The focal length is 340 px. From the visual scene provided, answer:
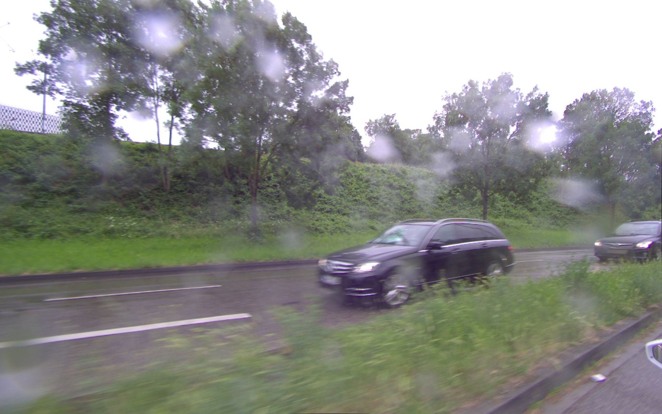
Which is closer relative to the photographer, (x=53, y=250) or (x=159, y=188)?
(x=53, y=250)

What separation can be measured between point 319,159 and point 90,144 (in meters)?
14.4

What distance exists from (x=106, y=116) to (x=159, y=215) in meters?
5.88

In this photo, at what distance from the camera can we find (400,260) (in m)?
5.89

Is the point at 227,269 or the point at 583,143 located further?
the point at 583,143

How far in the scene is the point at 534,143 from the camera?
18.9 metres

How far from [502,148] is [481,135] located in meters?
1.48

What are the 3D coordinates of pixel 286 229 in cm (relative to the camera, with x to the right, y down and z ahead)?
(-259, 106, 1883)

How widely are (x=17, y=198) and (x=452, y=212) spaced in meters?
27.7

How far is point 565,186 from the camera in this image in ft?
134

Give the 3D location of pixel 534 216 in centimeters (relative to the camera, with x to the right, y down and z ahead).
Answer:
(1800, 58, 3032)

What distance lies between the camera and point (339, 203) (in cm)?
2459

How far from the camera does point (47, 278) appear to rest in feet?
29.3

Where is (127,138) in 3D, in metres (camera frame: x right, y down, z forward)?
(-12.55, -4.14, 20.67)

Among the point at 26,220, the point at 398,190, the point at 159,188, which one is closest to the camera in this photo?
the point at 26,220

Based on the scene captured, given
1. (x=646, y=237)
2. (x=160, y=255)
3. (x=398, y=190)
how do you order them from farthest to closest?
(x=398, y=190)
(x=646, y=237)
(x=160, y=255)

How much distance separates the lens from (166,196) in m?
19.7

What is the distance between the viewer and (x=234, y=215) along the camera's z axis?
68.1 ft

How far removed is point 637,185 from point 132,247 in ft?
109

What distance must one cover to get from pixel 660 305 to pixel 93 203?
71.1ft

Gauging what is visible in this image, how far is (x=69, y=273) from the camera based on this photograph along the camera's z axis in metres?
9.18

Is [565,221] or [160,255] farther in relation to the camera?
[565,221]

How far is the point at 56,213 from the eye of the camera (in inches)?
639
